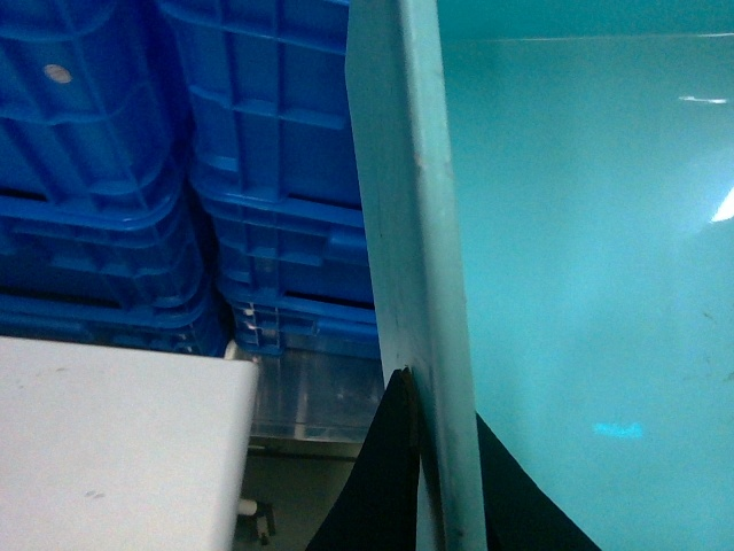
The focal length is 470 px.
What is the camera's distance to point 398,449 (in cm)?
7.3

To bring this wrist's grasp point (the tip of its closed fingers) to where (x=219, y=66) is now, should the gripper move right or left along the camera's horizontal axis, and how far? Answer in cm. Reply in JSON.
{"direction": "left", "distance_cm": 9.5}

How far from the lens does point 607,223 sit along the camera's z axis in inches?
6.55

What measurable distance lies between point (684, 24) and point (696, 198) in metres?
0.06

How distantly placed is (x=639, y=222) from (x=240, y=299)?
1.242 feet

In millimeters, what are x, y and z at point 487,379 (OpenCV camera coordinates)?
(37, 31, 156)

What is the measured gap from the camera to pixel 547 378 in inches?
6.28

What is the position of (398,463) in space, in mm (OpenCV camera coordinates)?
(3, 27, 70)

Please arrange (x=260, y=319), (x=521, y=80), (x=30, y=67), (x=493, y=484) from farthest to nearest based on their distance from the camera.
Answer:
(x=260, y=319), (x=30, y=67), (x=521, y=80), (x=493, y=484)

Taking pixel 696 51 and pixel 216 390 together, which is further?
pixel 216 390

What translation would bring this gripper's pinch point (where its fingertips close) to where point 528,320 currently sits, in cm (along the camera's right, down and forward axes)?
(4.2, -1.1, 5.9)

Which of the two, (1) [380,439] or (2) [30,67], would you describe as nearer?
(1) [380,439]

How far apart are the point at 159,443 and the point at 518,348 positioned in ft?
0.81

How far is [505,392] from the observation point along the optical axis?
0.16 m

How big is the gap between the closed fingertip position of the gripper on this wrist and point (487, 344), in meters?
0.06

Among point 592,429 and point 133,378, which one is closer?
point 592,429

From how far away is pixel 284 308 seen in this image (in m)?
0.47

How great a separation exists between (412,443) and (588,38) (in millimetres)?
161

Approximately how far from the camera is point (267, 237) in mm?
378

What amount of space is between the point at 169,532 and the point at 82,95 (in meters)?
0.25

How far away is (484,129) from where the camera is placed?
161mm

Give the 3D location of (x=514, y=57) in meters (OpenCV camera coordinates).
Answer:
(0.047, -0.080, 0.161)

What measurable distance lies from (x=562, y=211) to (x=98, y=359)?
0.31 metres

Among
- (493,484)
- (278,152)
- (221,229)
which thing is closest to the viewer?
(493,484)

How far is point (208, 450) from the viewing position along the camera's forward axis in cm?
30.1

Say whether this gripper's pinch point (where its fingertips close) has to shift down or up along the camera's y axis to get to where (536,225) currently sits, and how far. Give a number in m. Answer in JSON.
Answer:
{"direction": "up", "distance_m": 0.044}

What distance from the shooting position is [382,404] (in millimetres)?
86
